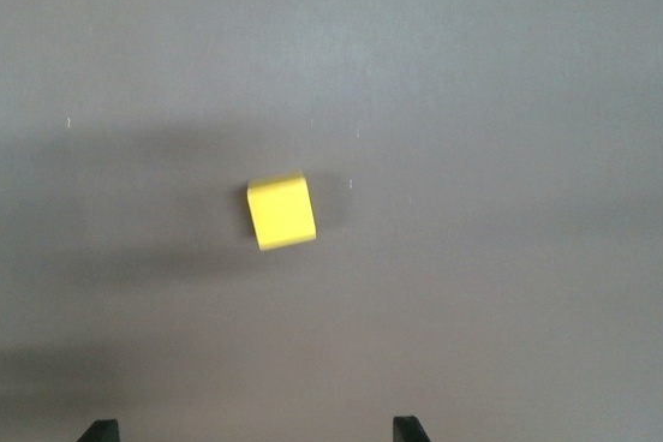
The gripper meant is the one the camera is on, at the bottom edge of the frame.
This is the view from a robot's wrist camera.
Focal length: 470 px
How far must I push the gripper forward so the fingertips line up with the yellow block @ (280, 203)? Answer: Around 9.3 inches to go.
